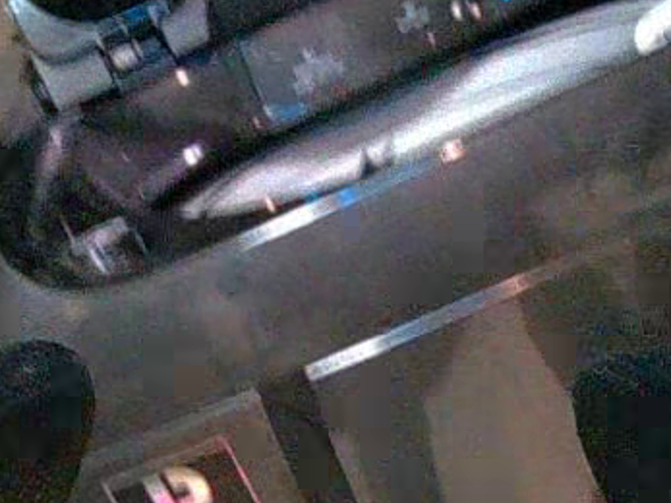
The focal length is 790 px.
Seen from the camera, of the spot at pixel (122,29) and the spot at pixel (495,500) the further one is the spot at pixel (122,29).
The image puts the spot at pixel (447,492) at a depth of 0.28 metres.
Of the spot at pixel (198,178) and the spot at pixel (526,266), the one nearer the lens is the spot at pixel (526,266).
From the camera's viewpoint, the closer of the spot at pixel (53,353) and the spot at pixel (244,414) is the spot at pixel (53,353).
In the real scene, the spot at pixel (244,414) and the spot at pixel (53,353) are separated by 0.18 metres, point to point.
